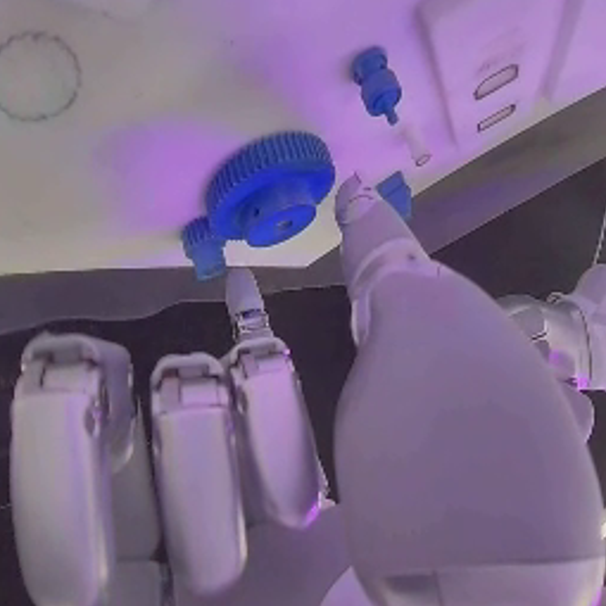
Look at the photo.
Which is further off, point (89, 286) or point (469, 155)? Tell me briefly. Point (469, 155), by depth.
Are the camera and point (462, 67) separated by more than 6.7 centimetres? yes
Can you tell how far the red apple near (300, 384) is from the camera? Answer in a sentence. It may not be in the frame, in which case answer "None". None
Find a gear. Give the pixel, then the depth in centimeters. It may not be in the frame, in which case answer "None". (272, 186), 12.9 centimetres
